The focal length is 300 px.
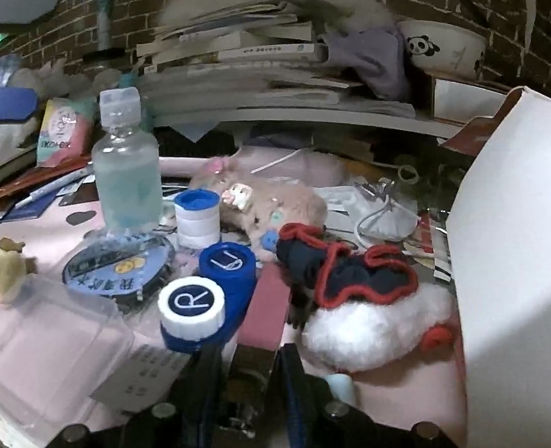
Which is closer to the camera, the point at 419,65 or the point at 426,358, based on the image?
the point at 426,358

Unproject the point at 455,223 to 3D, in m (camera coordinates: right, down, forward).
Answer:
(0.065, -0.003, 0.096)

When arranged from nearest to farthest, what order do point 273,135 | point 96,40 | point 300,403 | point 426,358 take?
point 300,403 < point 426,358 < point 273,135 < point 96,40

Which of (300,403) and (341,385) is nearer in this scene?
(300,403)

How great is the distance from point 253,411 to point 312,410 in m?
0.030

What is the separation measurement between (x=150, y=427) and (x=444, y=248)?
0.782 feet

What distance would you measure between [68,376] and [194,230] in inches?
4.45

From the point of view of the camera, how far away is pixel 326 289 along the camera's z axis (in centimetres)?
12.1

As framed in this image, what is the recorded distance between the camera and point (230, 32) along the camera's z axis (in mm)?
320

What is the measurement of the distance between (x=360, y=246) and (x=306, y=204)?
6.2cm

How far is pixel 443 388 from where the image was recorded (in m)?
0.117

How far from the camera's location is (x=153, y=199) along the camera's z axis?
0.654 ft

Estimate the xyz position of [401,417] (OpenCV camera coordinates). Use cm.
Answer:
(5.8, 8.2, 10.4)

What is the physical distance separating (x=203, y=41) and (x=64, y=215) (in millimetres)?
272

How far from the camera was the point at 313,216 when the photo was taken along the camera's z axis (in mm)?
182

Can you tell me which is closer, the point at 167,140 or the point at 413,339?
the point at 413,339

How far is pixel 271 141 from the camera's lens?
314 millimetres

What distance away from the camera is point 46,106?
28.3cm

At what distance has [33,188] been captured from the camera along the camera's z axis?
10.06 inches

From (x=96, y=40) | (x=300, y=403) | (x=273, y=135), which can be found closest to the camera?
(x=300, y=403)

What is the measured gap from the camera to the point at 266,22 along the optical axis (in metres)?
0.320

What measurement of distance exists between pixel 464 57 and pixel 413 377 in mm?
326

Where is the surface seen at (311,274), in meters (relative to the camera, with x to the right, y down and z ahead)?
(0.016, 0.022, 0.131)
